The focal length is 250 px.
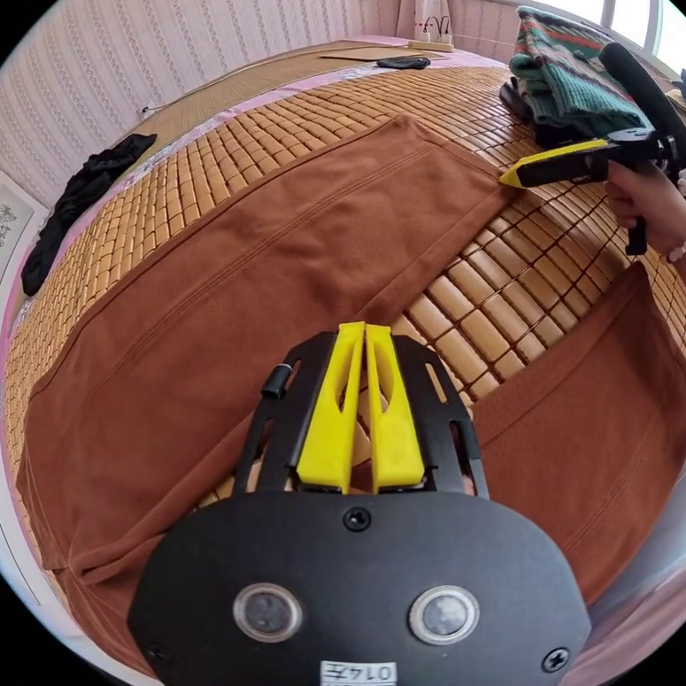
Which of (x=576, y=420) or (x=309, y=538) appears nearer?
(x=309, y=538)

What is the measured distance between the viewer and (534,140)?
23.6 cm

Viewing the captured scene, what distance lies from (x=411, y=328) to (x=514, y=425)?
0.10 m

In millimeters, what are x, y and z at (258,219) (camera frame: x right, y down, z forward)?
(-92, -126, 235)

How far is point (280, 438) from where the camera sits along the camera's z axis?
7.3 cm

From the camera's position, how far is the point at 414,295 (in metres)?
0.18

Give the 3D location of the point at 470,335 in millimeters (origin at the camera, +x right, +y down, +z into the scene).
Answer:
(91, -5, 164)

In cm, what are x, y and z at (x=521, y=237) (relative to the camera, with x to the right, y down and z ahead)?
(16.6, -9.7, 18.1)

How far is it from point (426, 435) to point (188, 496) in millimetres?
184

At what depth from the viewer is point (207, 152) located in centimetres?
33.7

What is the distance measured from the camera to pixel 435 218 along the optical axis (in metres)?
0.20

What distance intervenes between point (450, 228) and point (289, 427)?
8.10 inches

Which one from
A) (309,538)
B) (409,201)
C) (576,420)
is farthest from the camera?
(409,201)

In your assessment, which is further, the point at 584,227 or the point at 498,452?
the point at 584,227

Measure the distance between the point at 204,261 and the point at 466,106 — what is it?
0.51 metres

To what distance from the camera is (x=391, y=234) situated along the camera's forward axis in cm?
20.2

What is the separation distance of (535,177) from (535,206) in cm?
3.6

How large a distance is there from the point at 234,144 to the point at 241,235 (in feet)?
0.85

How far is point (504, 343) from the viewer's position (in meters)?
0.16

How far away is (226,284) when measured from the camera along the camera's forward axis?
0.692 ft

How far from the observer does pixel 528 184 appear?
176mm

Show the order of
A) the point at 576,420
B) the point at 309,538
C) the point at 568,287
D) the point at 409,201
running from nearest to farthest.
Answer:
the point at 309,538 < the point at 576,420 < the point at 568,287 < the point at 409,201
